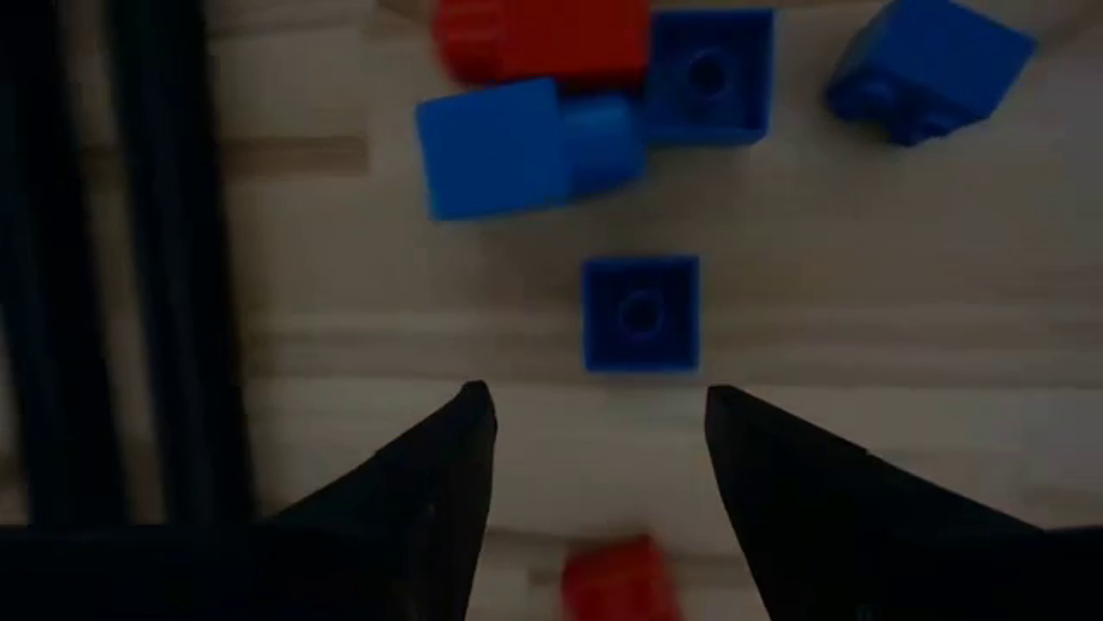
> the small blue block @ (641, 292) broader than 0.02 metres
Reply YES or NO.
YES.
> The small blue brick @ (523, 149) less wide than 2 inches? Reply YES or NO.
YES.
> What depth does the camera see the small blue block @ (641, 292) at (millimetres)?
Approx. 152 millimetres.
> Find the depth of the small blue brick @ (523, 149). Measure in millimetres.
Approx. 145 millimetres.
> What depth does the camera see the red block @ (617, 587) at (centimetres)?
Approx. 17.2 centimetres.
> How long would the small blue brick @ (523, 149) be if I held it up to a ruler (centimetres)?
Approx. 5.7 centimetres.
